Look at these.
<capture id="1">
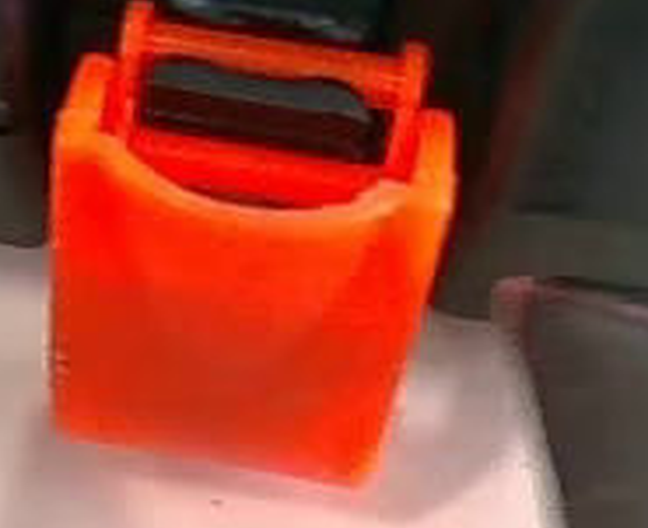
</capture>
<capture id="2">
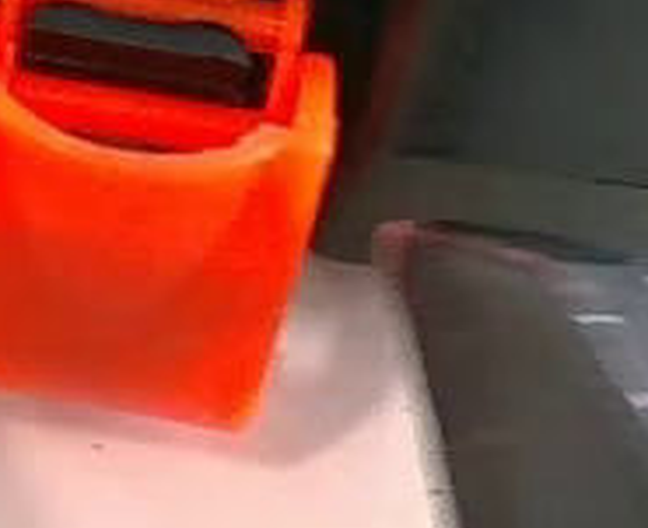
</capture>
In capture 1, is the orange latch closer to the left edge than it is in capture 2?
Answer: no
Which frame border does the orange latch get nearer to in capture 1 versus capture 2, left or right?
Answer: right
